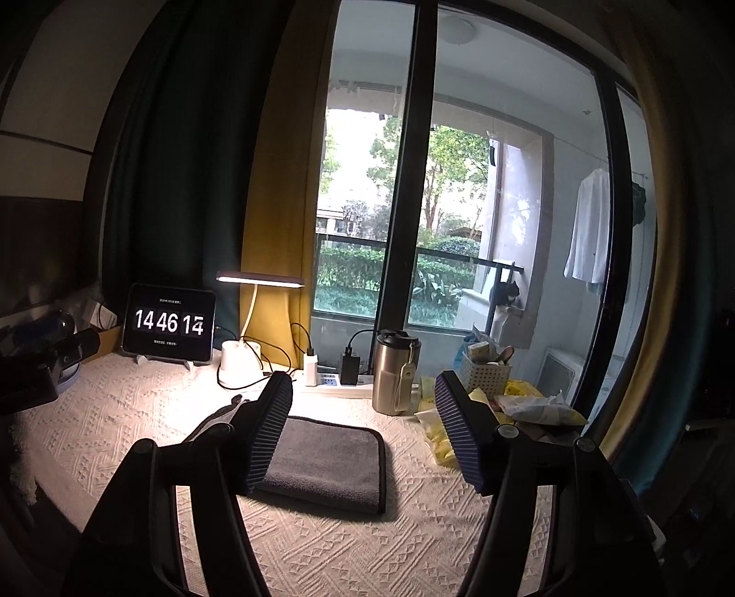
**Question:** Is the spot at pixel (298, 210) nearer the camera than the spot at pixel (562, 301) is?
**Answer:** yes

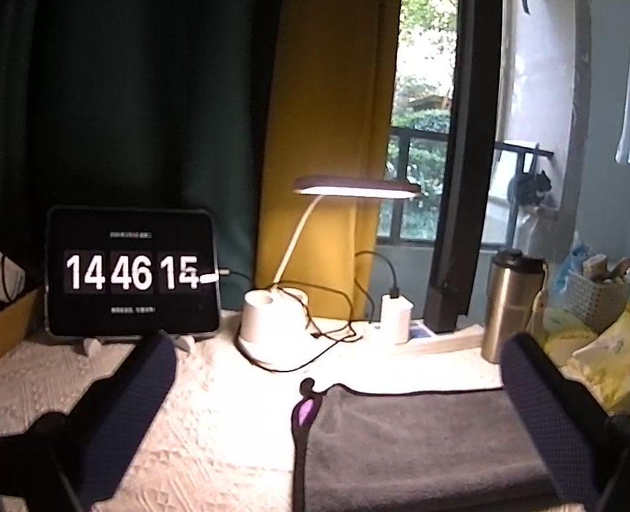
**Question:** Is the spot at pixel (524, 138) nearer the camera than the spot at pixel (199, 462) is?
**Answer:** no

